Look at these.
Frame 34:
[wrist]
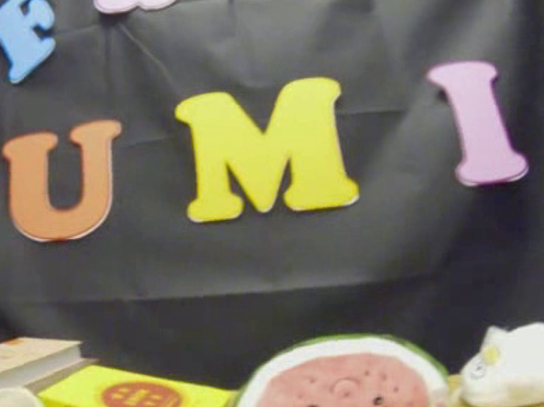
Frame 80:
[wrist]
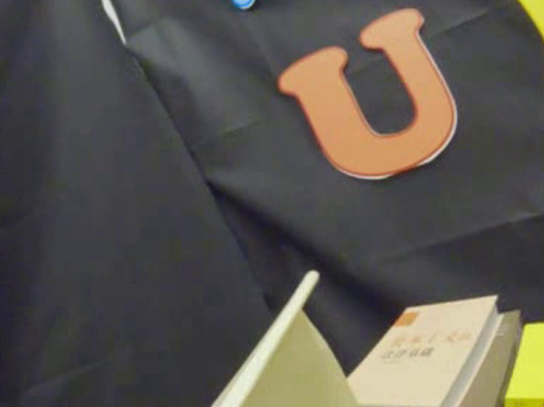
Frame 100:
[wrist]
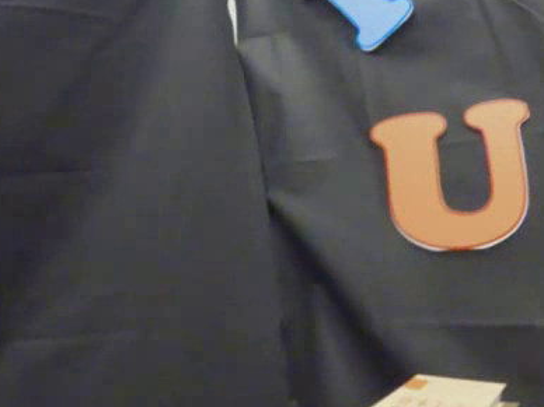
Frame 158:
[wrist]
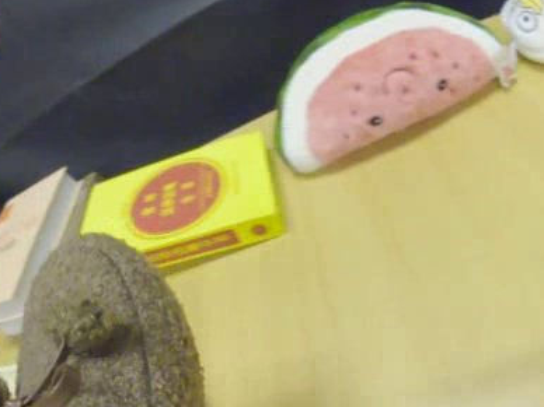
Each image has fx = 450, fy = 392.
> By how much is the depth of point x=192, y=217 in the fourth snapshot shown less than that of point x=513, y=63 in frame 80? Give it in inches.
6.2in
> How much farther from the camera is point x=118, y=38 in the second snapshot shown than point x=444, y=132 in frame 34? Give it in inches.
8.0in
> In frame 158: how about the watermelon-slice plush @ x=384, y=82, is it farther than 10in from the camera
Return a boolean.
true
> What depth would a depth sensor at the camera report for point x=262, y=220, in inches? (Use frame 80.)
42.0in
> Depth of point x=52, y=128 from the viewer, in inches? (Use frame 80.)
35.2in
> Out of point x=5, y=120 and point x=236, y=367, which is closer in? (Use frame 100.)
point x=5, y=120
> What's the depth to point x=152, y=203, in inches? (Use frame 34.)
38.3in
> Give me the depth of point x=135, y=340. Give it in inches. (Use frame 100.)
33.1in
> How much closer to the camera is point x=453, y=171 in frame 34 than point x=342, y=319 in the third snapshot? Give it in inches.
5.8in
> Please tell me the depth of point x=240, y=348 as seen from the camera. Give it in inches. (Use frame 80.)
38.9in
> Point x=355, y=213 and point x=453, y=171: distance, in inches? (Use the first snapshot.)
9.1in
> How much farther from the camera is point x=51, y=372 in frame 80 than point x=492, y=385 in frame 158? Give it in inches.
17.8in
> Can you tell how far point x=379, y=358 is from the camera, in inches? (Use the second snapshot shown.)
24.7in
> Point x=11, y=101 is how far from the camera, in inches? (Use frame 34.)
42.1in
